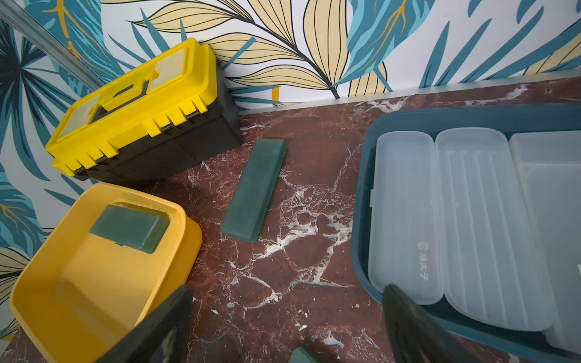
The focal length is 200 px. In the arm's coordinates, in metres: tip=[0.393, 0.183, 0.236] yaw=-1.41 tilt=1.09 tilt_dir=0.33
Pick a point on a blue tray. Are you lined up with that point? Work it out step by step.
Blue tray: pixel (517, 112)
Where the gripper would land if lowered straight down: (336, 318)
Error right in the image ≈ 0.253 m
Error up in the image ≈ 0.197 m
Image right, in the arm's axes = (cos(yaw), sin(yaw)) = (cos(-1.41), sin(-1.41)) = (0.160, -0.987)
Image up, in the arm's axes = (-sin(yaw), cos(yaw)) = (0.987, 0.160)
Move = error right × image right + error up × image up = 0.253 × (0.160, -0.987) + 0.197 × (0.987, 0.160) = (0.235, -0.218) m
New position = tip + move = (0.393, 0.183) + (0.235, -0.218) = (0.628, -0.035) m
Distance to move = √(0.235² + (-0.218)²) = 0.321 m
Lined up (within 0.02 m)? 0.321 ≥ 0.02, so no
